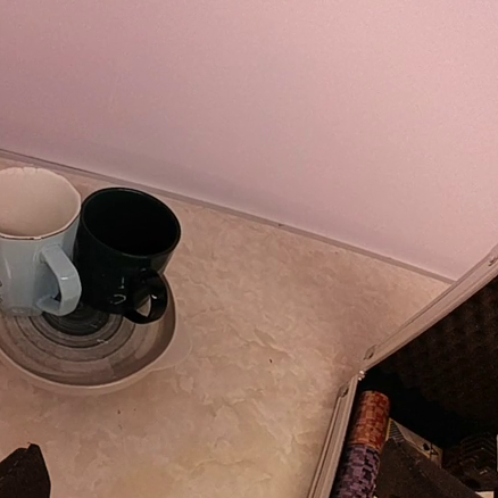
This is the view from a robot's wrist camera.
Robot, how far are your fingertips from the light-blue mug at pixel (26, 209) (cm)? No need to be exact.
Roughly 27 centimeters.
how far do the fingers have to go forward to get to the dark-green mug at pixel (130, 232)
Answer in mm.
290 millimeters or so.
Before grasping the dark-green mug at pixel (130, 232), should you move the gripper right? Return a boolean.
False
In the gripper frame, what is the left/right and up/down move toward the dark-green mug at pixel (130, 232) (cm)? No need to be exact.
Move 7 centimeters to the left and 4 centimeters down.
